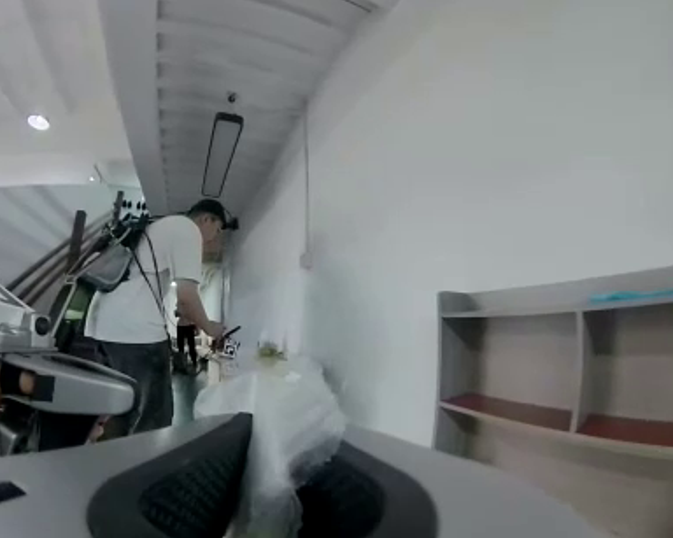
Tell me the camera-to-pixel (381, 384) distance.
38.2 in

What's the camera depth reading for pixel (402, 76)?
39.2 in

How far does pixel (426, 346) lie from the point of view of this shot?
32.4 in

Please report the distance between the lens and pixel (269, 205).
99.2 in

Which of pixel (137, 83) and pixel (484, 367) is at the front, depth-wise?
pixel (484, 367)

